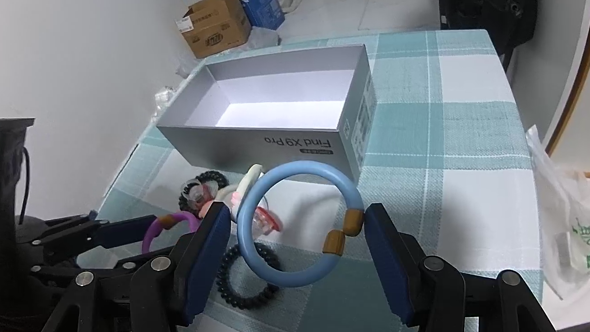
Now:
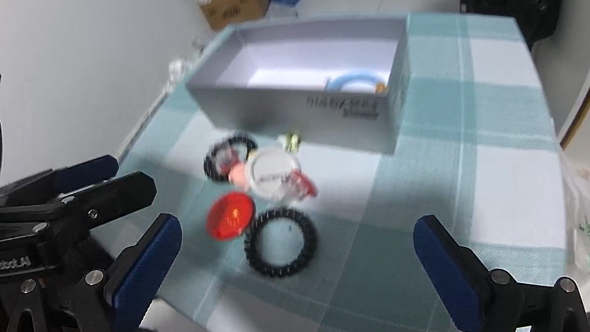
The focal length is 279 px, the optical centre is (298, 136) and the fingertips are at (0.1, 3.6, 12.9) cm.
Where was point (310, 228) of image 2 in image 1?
[275, 261]
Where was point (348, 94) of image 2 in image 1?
[302, 133]
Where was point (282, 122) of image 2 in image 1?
[248, 158]
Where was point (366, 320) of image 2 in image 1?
out of view
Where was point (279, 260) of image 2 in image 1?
[248, 292]
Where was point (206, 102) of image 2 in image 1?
[178, 140]
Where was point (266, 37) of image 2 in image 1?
[235, 70]
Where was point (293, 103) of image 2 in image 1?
[254, 142]
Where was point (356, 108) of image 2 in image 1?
[311, 144]
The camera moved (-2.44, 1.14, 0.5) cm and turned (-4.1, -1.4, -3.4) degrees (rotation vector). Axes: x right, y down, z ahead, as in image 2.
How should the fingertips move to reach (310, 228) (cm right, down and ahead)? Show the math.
Match in image 1: (275, 261)
Lens distortion: too large to triangulate
Depth ≈ 18.1 cm
Right of the camera ≈ 0.8 cm
Down from the camera ≈ 6.2 cm
From the fingertips = (right, down, depth) - fingertips = (0.8, 6.2, 18.1) - (0.1, 3.6, 12.9) = (0.7, 2.6, 5.2) cm
Is that point where the fingertips would close? no
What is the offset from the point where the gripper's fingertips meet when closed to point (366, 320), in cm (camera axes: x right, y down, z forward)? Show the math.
Match in image 1: out of view, so can't triangulate
Depth ≈ 13.4 cm
Right of the camera ≈ 4.0 cm
Down from the camera ≈ 10.9 cm
From the fingertips = (right, down, depth) - fingertips = (4.0, 10.9, 13.4) - (0.1, 3.6, 12.9) = (3.9, 7.3, 0.5) cm
Is that point where the fingertips would close? no
